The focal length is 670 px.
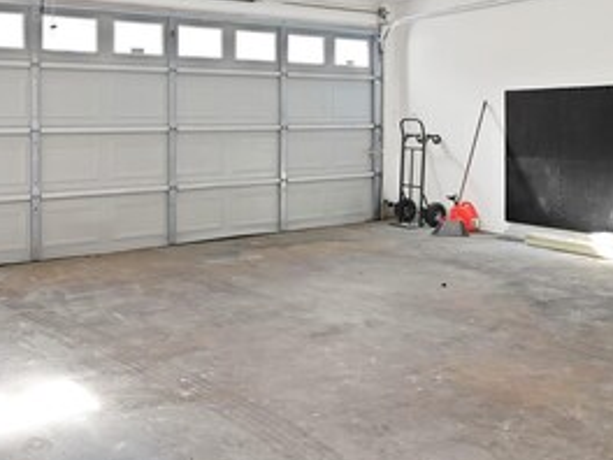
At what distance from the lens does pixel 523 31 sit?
21.4 ft

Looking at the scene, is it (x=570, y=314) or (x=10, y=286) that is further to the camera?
(x=10, y=286)

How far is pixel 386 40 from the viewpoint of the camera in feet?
26.2

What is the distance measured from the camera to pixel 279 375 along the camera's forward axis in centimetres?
329

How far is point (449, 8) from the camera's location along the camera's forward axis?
7.18m

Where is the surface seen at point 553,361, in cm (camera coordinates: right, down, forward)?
(123, 63, 345)

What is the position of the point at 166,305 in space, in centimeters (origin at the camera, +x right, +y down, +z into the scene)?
(-93, 47, 452)

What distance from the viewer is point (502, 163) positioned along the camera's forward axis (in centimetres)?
698

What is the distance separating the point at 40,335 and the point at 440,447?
240 cm

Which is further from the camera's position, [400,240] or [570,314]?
[400,240]

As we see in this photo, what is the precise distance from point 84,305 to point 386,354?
2.12 metres

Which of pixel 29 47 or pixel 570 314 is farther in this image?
pixel 29 47

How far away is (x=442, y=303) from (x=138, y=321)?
1.96 meters

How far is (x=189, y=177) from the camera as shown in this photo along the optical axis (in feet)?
22.2

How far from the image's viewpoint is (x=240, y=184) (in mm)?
7129

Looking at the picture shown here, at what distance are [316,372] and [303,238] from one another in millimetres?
3900

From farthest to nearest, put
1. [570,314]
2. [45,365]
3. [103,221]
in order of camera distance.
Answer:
[103,221], [570,314], [45,365]

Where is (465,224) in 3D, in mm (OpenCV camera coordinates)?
(1690, -99, 7171)

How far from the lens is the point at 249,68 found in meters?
7.00

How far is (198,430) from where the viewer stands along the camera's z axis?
107 inches

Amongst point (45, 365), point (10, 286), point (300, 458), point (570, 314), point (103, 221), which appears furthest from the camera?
point (103, 221)

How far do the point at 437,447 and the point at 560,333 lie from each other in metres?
1.62
